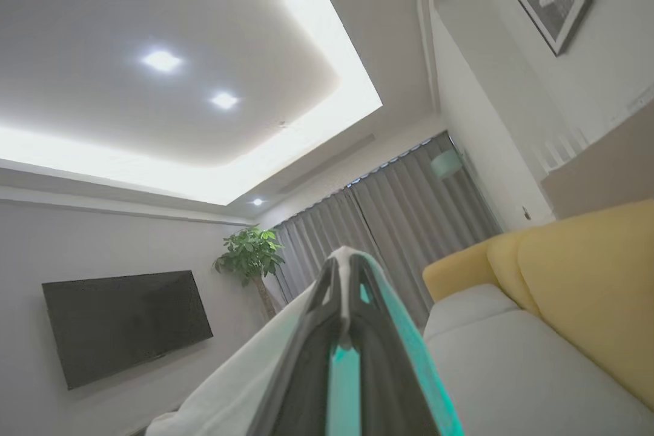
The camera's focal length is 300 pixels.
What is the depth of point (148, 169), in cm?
290.2
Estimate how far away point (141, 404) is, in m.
2.164
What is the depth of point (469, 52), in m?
1.805
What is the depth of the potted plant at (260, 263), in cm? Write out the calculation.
True size: about 67.1 cm
Endpoints: (242, 284), (278, 244)
Size in the image = sqrt((278 - 242)^2 + (284 - 244)^2) = 54 px
Distance = focal length * true size / size in the image = 300 * 67.1 / 54 = 372.8 cm
